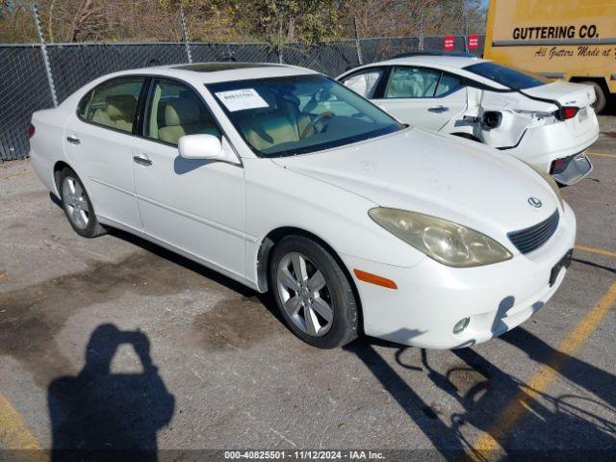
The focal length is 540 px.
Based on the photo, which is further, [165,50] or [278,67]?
[165,50]

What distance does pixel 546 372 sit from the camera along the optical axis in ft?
9.96

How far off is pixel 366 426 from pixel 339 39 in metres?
14.3

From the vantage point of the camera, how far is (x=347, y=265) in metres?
2.91

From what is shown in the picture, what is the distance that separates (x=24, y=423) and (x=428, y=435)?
2.06 m

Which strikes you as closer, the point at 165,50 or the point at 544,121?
the point at 544,121

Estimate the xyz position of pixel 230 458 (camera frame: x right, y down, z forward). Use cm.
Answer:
(-36, 107, 253)

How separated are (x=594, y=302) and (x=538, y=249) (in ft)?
3.53

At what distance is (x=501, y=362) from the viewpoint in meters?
3.14

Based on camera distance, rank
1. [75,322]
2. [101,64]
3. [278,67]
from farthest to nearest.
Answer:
[101,64]
[278,67]
[75,322]

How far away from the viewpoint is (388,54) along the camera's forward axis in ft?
53.4

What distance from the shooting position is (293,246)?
3.19 m

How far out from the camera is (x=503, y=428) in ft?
8.61

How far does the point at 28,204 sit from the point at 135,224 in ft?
9.36

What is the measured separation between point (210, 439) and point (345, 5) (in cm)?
1862

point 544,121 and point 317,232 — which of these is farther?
point 544,121

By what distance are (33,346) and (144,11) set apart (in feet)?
43.2

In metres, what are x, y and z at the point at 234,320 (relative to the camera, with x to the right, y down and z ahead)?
(-0.50, 0.62, 3.70)

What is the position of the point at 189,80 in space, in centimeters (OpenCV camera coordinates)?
(-86, -109, 392)

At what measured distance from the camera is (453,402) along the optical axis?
2820 mm

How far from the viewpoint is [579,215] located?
18.0 ft

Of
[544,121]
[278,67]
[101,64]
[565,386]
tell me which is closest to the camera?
[565,386]

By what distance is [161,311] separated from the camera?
386 centimetres
